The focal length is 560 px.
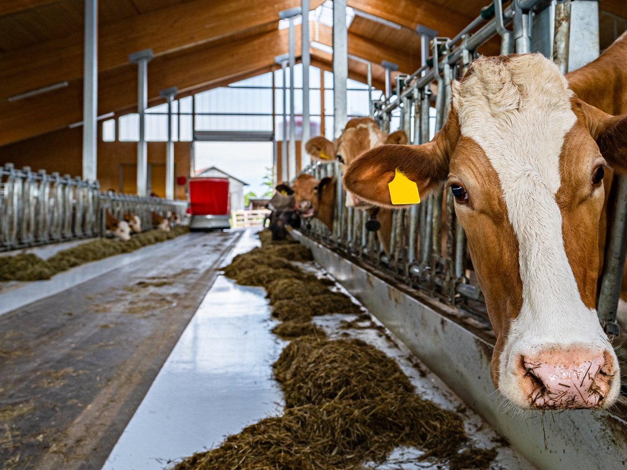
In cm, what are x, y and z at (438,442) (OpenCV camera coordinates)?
(47, 78, 204)

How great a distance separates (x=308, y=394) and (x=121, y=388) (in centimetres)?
106

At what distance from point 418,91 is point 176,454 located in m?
2.95

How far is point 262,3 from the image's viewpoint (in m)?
19.7

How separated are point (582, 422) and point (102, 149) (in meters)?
30.5

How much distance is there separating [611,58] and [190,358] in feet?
8.99

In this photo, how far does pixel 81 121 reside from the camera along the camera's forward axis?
1025 inches

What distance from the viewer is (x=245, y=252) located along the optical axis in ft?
31.0

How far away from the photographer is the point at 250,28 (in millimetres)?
21812

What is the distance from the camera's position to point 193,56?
83.9ft

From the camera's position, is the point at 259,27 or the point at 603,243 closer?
the point at 603,243

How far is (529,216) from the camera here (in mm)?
1291

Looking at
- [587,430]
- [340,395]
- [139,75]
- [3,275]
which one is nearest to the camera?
[587,430]

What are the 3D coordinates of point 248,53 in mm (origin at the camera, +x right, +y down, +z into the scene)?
(-2948, -8392, 26296)

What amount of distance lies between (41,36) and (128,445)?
19387mm

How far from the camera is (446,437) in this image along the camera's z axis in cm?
206

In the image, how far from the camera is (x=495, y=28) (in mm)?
2661

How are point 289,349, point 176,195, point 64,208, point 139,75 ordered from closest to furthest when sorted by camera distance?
1. point 289,349
2. point 64,208
3. point 139,75
4. point 176,195

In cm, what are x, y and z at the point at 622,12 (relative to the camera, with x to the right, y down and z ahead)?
(565, -408, 974)

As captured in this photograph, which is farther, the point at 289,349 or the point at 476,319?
the point at 289,349

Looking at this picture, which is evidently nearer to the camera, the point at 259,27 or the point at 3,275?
the point at 3,275

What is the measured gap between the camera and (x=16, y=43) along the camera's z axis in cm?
1859

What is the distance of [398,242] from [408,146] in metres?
2.79
